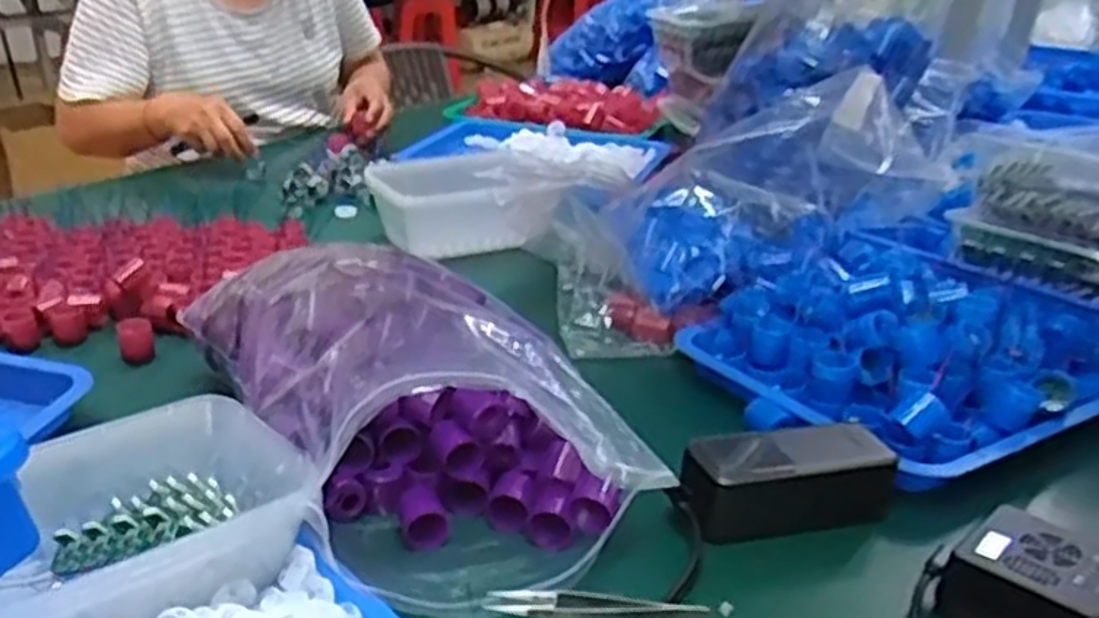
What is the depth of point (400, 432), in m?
0.606
